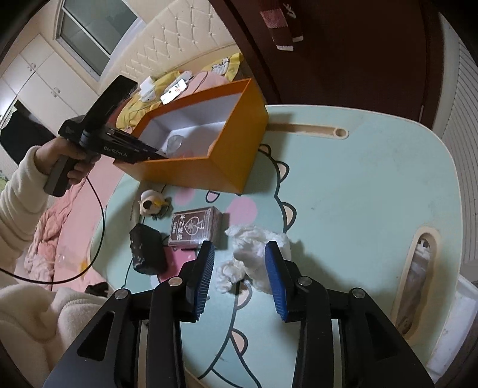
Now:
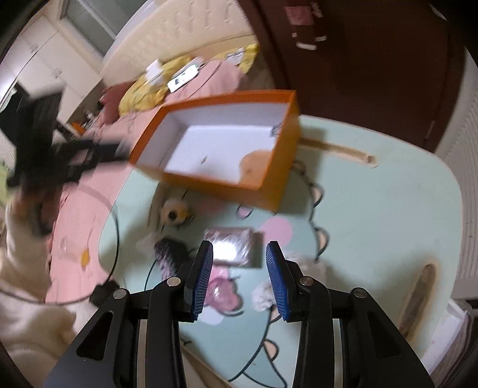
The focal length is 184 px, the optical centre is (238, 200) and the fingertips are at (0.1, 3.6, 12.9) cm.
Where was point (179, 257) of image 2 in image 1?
[152, 243]
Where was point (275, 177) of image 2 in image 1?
[230, 154]
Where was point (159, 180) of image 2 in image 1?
[140, 178]
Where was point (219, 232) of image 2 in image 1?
[184, 215]
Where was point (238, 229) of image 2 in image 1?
[202, 209]
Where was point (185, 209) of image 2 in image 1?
[160, 199]
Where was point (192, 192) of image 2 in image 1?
[170, 185]
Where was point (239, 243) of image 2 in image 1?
[202, 223]
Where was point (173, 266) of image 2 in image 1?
[141, 249]
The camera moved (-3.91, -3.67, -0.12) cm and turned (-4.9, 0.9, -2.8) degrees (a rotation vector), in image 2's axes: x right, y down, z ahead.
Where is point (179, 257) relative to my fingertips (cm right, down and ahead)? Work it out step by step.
In image 1: (152, 243)
Lens distortion: noticeable, but triangulation still works here
Without the rotation = (152, 243) rotated by (4.9, -0.9, 2.8) degrees = (148, 223)
Shift in y = 223 - 257 = -34 px
Pixels from centre = 223 - 200 = 23 px
Depth = (focal length * move down - pixels from centre * move ahead) / shift = (184 * (-3.67) - 23 * (-0.12)) / (-34) = (-675.28 - (-2.76)) / (-34) = -672.52 / (-34) = 19.8 cm
Right of the camera ~ -6.8 cm
Down from the camera ~ 6.6 cm
From the fingertips = (right, down, depth) - fingertips = (-6.8, 6.6, 19.8) - (0.1, 3.6, 12.9) = (-6.9, 3.0, 6.9) cm
Between the fingers? no
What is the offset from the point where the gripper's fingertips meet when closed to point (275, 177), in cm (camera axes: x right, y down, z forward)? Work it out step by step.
In image 1: (230, 154)
Lens distortion: small
Without the rotation = (230, 154) rotated by (4.9, -0.9, 2.8) degrees = (230, 136)
Shift in x = 230 - 275 = -45 px
Pixels from centre = 230 - 238 = -8 px
Depth = (focal length * move right - pixels from centre * move ahead) / shift = (184 * (-3.91) - (-8) * (-0.12)) / (-45) = (-719.44 - 0.96) / (-45) = -720.4 / (-45) = 16.0 cm
Right of the camera = (x - centre x) * depth / focal length = (275 - 238) * 16.0 / 184 = 3.2 cm
Down from the camera = (y - centre y) * depth / focal length = (177 - 200) * 16.0 / 184 = -2.0 cm
From the fingertips = (right, down, depth) - fingertips = (3.2, -2.0, 16.0) - (0.1, 3.6, 12.9) = (3.1, -5.6, 3.1) cm
Between the fingers? no
